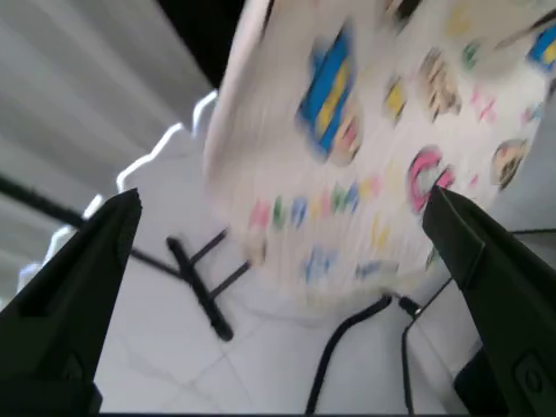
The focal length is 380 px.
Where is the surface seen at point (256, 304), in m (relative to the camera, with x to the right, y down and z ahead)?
(-0.063, 0.275, 1.075)

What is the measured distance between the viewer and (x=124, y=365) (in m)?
1.122

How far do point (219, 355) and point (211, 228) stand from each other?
1.322 feet

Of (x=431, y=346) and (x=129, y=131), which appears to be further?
(x=129, y=131)

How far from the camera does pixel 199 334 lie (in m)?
1.088

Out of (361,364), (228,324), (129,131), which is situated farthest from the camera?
(129,131)

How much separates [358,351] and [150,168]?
1021 mm

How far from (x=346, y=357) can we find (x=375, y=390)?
9.6 cm

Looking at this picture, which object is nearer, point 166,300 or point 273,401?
point 273,401

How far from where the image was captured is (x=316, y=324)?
3.266 ft

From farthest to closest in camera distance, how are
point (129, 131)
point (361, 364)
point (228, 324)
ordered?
point (129, 131) → point (228, 324) → point (361, 364)

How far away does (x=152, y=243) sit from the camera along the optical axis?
1304 millimetres

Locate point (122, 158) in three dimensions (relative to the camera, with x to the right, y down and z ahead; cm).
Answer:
(-63.1, -20.3, 148.1)

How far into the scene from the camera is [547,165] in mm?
963

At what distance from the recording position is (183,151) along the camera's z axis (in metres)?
1.442

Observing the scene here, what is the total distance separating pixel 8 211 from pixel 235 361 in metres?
1.016

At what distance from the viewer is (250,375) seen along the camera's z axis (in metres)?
0.992

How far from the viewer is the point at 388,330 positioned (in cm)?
92.3

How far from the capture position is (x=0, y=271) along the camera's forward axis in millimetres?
1401

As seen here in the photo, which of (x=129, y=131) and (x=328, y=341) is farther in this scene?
(x=129, y=131)

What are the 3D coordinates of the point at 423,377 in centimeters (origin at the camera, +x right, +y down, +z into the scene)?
(24.7, 28.8, 65.4)

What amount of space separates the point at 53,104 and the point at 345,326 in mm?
1121

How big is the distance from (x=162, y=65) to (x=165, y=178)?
0.413 metres
